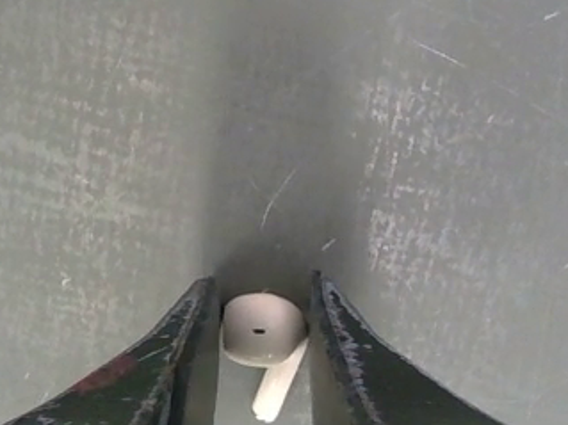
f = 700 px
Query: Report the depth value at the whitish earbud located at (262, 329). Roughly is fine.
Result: 0.14 metres.
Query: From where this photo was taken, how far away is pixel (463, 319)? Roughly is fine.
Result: Somewhere near 0.16 metres.
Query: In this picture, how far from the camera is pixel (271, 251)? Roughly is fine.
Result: It's about 0.15 metres away.
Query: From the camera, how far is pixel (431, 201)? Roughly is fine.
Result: That's 0.15 metres.
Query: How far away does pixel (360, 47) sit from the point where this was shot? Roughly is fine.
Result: About 0.14 metres from the camera.
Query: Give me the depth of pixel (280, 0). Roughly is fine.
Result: About 0.13 metres from the camera.
